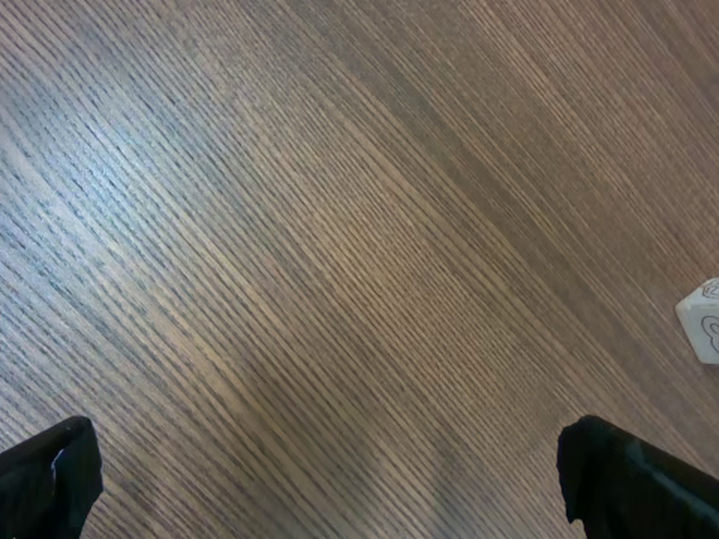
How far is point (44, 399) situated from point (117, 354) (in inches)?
0.91

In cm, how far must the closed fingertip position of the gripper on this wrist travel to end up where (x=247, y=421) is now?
7.2

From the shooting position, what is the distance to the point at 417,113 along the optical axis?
7.75 inches

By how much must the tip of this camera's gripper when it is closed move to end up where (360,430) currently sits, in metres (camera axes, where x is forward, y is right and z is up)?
(0.075, 0.005, -0.022)

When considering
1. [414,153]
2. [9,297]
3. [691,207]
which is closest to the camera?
[9,297]

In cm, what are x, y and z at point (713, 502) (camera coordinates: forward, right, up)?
(6.4, 4.5, -3.0)

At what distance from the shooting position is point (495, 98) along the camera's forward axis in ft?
0.693

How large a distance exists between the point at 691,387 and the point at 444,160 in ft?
0.512

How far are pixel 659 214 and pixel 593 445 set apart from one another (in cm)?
18.6

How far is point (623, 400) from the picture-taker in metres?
0.213

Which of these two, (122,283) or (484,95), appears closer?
(122,283)

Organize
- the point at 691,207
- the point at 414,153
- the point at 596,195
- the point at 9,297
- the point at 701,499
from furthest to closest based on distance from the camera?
the point at 691,207
the point at 596,195
the point at 414,153
the point at 9,297
the point at 701,499

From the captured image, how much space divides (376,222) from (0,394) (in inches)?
5.18

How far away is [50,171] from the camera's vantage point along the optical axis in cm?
14.6

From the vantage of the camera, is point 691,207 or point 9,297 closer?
point 9,297

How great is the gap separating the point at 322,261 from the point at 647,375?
0.156 m

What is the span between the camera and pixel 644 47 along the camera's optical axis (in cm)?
24.8

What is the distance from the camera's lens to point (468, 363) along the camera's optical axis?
189mm

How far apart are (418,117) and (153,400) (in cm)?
14.3

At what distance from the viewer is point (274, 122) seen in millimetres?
175

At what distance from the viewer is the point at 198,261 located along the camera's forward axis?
6.25 inches

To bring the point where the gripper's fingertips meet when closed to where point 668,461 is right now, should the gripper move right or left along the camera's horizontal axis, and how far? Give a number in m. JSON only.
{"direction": "right", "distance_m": 0.051}

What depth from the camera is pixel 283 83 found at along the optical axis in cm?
17.9

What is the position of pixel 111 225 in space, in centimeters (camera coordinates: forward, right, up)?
(15.1, -7.9, 1.4)

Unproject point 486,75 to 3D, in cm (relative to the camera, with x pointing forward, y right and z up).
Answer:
(21.1, 5.4, 8.4)

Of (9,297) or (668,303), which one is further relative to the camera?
(668,303)

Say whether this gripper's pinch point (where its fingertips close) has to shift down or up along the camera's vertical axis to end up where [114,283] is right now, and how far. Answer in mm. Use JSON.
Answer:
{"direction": "up", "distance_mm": 30}
